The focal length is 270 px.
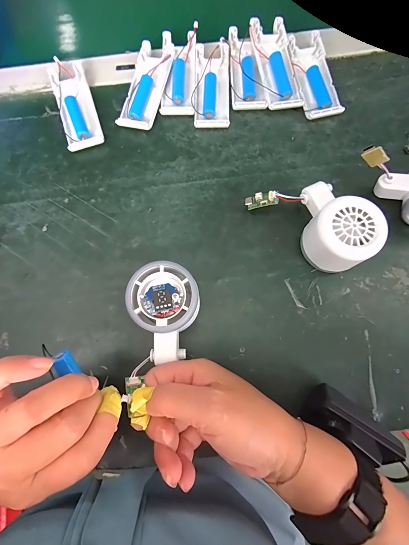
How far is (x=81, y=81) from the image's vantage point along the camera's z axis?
1.028ft

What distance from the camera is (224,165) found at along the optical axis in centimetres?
30.5

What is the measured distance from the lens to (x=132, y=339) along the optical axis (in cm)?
26.8

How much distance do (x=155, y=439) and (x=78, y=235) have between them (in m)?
0.209

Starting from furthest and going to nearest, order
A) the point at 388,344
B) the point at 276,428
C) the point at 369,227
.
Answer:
the point at 388,344
the point at 369,227
the point at 276,428

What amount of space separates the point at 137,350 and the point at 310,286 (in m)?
0.182

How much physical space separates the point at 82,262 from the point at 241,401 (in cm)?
20.7

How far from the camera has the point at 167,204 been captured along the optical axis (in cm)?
29.6

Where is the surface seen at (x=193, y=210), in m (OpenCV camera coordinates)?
(-0.011, -0.066, 0.294)

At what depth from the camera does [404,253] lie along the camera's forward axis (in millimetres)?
279

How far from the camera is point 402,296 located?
269 mm

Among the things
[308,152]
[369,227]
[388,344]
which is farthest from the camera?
[308,152]

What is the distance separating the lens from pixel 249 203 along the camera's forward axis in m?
0.278

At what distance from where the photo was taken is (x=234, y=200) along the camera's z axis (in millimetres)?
296

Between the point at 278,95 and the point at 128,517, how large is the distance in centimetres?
43.3

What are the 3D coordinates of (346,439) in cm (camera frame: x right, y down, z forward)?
(10.5, 12.2, 20.2)

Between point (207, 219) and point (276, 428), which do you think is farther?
point (207, 219)

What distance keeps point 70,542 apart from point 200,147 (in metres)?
0.369

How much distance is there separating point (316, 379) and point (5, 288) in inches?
12.44

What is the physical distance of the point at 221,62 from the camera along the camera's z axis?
1.053ft

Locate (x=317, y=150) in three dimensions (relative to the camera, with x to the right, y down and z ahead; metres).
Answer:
(0.126, -0.136, 0.307)

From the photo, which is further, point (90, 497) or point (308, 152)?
point (308, 152)

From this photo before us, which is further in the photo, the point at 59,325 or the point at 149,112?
the point at 149,112
